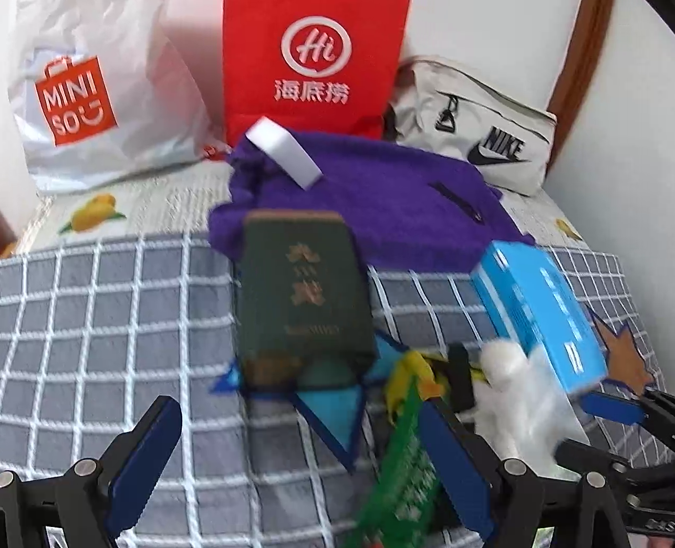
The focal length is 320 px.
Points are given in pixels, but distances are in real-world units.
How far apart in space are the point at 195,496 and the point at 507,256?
317mm

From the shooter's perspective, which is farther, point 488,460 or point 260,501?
point 260,501

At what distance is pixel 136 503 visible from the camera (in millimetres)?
56

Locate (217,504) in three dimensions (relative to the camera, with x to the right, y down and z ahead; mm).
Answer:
(-68, 135, 145)

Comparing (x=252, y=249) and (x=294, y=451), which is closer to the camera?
(x=294, y=451)

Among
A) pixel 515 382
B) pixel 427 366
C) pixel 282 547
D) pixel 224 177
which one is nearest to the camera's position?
pixel 282 547

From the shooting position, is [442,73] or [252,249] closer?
[252,249]

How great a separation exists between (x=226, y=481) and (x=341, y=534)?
79 millimetres

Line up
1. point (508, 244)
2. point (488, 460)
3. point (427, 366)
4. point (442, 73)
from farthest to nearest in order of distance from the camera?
point (442, 73) > point (508, 244) > point (427, 366) > point (488, 460)

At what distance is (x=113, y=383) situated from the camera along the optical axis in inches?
7.11

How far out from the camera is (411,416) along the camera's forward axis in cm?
17.9

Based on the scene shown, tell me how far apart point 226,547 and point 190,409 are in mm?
96

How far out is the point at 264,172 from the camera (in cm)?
36.6

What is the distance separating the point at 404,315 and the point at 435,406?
17.2cm

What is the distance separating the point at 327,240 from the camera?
0.745ft

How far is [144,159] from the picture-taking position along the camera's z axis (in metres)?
0.32

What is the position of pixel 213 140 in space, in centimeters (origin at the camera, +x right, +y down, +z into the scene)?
(-16.8, -19.2, 40.3)

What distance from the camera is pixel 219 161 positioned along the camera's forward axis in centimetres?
38.8

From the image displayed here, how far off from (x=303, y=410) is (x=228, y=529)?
0.313 feet

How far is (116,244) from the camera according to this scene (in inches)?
9.51

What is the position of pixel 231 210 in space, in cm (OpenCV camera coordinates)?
(-8.2, -5.1, 24.2)

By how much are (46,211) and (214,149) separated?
24.4cm

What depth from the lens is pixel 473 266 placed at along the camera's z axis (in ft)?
1.05
